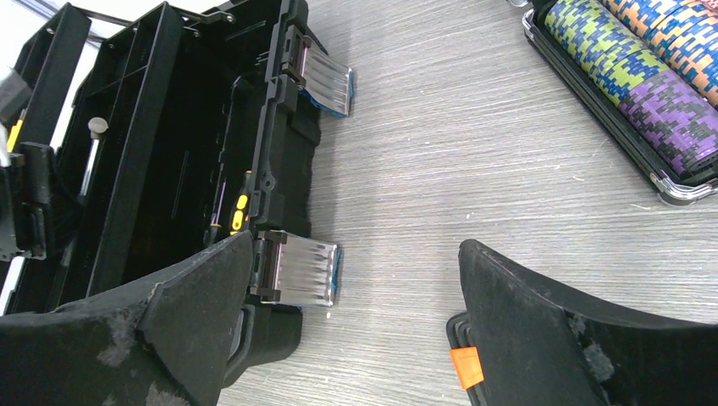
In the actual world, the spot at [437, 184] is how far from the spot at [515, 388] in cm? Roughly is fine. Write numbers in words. Twenty-eight centimetres
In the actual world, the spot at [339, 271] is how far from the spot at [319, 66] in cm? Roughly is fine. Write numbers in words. Twenty-three centimetres
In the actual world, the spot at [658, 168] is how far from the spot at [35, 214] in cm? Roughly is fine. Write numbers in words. Forty-nine centimetres
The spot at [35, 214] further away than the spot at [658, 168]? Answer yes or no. Yes
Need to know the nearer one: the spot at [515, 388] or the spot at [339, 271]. The spot at [515, 388]
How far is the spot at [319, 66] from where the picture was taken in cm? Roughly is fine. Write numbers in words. Forty-one centimetres
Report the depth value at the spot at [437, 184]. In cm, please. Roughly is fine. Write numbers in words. Thirty-six centimetres
